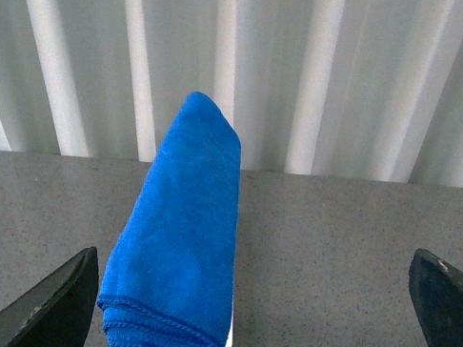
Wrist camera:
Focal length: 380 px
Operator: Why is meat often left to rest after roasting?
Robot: Resting helps the meat keep its juices when it is cut.
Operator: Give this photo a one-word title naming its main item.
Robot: Towel
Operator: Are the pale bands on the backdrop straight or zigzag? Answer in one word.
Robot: Straight
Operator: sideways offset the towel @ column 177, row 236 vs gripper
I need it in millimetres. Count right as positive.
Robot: -40
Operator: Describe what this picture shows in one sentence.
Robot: A blue towel is draped over something on a grey surface, with dark gripper fingers at the lower edges and a pale striped backdrop behind.
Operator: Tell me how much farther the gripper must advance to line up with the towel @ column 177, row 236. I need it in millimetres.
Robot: 171
